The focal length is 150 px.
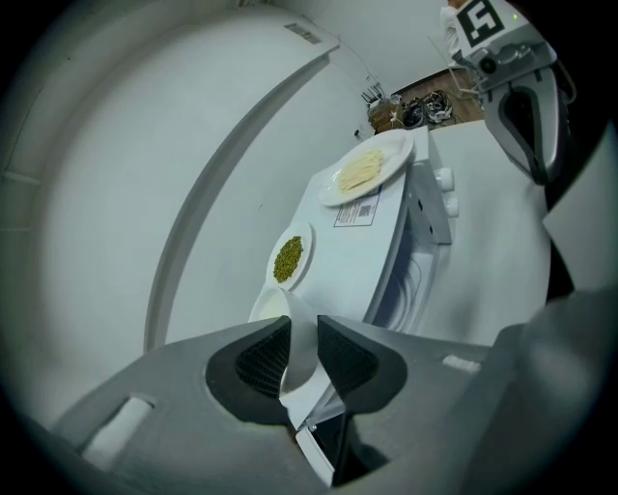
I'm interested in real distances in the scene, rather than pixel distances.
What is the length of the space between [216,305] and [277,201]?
1037mm

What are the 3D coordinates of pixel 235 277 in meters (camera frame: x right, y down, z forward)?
(-0.593, 0.268, 1.121)

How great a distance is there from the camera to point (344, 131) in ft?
4.977

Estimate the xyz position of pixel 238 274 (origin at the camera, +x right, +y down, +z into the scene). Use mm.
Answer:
(-569, 236, 1131)

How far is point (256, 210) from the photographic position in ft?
3.764

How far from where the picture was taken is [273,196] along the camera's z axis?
1208 millimetres

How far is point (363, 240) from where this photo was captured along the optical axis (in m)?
0.167

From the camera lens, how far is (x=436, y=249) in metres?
0.261

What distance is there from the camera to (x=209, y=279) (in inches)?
39.84

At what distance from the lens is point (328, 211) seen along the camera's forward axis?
0.821 ft

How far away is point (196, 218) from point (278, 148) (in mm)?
906

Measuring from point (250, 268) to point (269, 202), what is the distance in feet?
1.919

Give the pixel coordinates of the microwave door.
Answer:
(301, 378)

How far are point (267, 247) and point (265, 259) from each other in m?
0.105

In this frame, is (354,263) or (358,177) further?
(358,177)

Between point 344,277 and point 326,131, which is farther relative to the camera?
point 326,131

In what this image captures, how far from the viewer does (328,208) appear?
25.4 cm

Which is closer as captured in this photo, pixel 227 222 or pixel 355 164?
pixel 355 164
